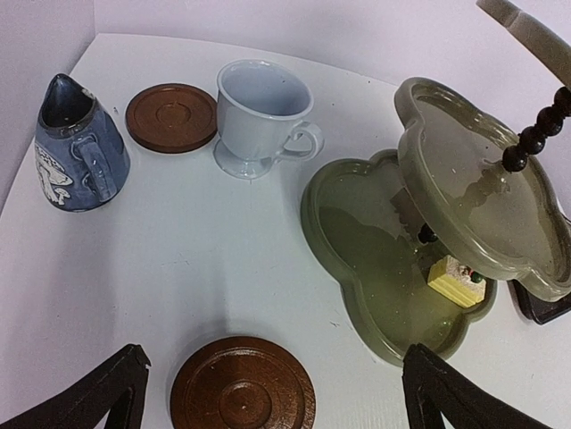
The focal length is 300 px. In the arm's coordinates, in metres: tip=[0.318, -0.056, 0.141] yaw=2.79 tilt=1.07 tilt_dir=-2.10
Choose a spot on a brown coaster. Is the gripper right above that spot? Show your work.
Brown coaster: at (241, 382)
Spot straight below the gripper: (222, 377)
Error right in the picture ≈ 0.015 m
Error up in the picture ≈ -0.002 m
Picture right, in the arm's axes = (cos(yaw), sin(yaw)) = (cos(2.79), sin(2.79)) = (-0.939, 0.344)
Picture up, in the arm's axes = (-sin(yaw), cos(yaw)) = (-0.344, -0.939)
Move = error right × picture right + error up × picture up = 0.015 × (-0.939, 0.344) + (-0.002) × (-0.344, -0.939) = (-0.013, 0.007) m
New position = tip + move = (0.318, -0.056) + (-0.013, 0.007) = (0.305, -0.049) m
Length of the move = √((-0.013)² + 0.007²) = 0.015 m
Lined up (within 0.02 m)? 0.015 < 0.02, so yes
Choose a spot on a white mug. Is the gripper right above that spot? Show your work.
White mug: at (264, 102)
Spot straight below the gripper: (222, 377)
Error right in the picture ≈ 0.010 m
Error up in the picture ≈ 0.245 m
Picture right, in the arm's axes = (cos(yaw), sin(yaw)) = (cos(2.79), sin(2.79)) = (-0.939, 0.344)
Picture up, in the arm's axes = (-sin(yaw), cos(yaw)) = (-0.344, -0.939)
Move = error right × picture right + error up × picture up = 0.010 × (-0.939, 0.344) + 0.245 × (-0.344, -0.939) = (-0.094, -0.227) m
New position = tip + move = (0.318, -0.056) + (-0.094, -0.227) = (0.224, -0.283) m
Length of the move = √((-0.094)² + (-0.227)²) = 0.246 m
Lined up (within 0.02 m)? 0.246 ≥ 0.02, so no
